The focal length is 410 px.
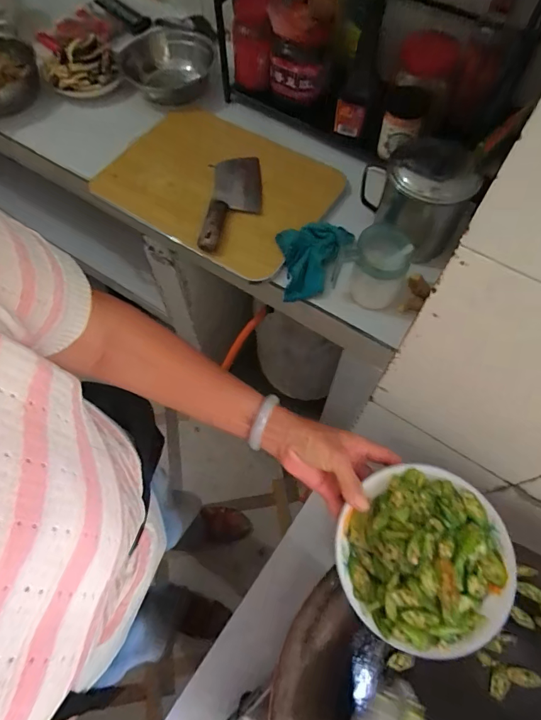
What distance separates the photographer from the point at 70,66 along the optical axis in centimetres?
86.1

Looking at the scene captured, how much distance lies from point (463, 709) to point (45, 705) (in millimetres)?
520

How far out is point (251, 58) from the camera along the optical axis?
0.807 meters

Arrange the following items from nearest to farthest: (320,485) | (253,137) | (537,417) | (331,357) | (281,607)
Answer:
(537,417) < (320,485) < (281,607) < (253,137) < (331,357)

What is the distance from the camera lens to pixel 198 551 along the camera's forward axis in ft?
3.912

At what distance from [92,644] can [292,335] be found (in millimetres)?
795

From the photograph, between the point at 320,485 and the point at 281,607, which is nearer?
the point at 320,485

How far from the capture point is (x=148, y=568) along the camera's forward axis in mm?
447

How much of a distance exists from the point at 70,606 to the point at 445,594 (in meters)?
0.315

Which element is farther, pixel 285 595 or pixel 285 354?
pixel 285 354

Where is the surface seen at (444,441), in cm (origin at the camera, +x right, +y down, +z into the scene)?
(21.8, 10.2, 51.8)

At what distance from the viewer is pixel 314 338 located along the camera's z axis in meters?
0.987

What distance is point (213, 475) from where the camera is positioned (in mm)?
1312

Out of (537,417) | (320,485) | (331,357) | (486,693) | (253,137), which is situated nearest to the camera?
(537,417)

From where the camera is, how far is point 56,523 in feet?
0.776

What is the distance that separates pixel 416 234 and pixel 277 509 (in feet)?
3.036

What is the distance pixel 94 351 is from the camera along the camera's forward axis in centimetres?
40.4

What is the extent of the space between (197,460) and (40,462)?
44.44 inches

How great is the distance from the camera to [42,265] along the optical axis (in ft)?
0.973

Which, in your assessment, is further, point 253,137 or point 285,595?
point 253,137

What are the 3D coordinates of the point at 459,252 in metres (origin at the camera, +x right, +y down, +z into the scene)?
(0.132, -0.076, 0.290)

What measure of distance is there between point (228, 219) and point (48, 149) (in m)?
0.515

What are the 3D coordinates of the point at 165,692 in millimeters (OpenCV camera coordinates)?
(-276, 872, 1085)
